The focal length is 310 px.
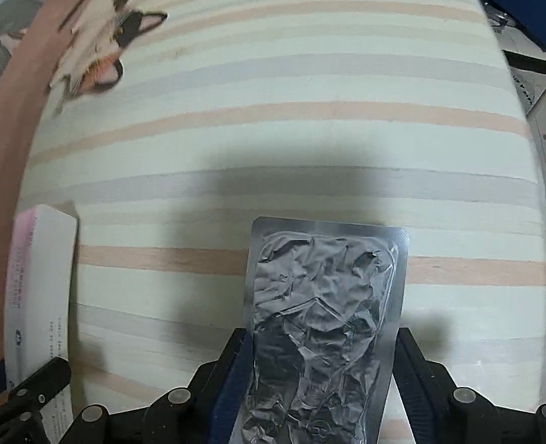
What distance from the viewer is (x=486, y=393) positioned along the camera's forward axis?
109 millimetres

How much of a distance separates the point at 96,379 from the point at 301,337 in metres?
0.15

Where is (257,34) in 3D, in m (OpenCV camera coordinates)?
(-0.015, -0.129, 0.186)

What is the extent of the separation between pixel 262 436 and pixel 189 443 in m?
0.06

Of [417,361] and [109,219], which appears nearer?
[417,361]

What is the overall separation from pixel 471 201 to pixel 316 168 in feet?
0.26

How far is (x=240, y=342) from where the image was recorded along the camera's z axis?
0.10 meters

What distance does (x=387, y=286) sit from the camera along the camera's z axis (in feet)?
0.34

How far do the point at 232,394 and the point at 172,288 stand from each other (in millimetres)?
92

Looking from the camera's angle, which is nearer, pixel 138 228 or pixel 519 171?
pixel 519 171

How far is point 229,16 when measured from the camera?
198 millimetres

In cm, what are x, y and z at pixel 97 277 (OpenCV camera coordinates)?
(-11.4, 3.2, 17.6)

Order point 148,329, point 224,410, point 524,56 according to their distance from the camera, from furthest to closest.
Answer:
1. point 524,56
2. point 148,329
3. point 224,410

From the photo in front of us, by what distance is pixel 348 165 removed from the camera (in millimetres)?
150

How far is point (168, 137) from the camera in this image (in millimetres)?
183

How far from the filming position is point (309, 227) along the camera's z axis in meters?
0.12

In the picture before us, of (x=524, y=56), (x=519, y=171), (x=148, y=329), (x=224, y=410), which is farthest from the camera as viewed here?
(x=524, y=56)

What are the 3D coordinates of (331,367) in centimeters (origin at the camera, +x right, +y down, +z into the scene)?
(2.0, 5.2, 10.3)

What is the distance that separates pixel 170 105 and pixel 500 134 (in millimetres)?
200

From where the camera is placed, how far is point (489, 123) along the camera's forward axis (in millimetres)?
137

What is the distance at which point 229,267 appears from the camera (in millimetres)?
155

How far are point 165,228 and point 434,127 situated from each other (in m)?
0.16

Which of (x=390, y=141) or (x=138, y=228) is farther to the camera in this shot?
(x=138, y=228)
